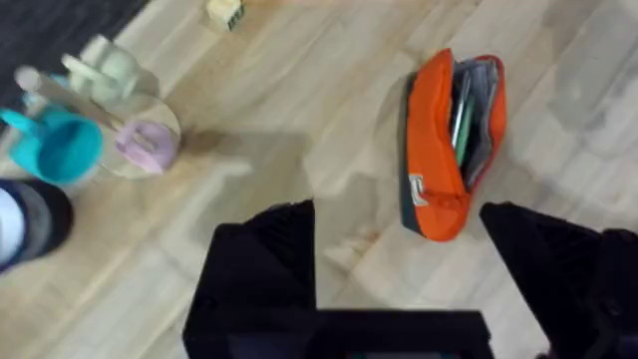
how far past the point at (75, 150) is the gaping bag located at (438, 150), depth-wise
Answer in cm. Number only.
10.4
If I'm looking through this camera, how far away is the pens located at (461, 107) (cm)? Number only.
44.4
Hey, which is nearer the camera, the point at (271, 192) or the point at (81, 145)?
point at (81, 145)
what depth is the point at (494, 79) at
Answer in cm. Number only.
41.5
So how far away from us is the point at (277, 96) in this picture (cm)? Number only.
45.8
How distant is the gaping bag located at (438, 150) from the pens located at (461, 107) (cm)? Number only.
8.1
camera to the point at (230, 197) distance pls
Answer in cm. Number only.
44.8
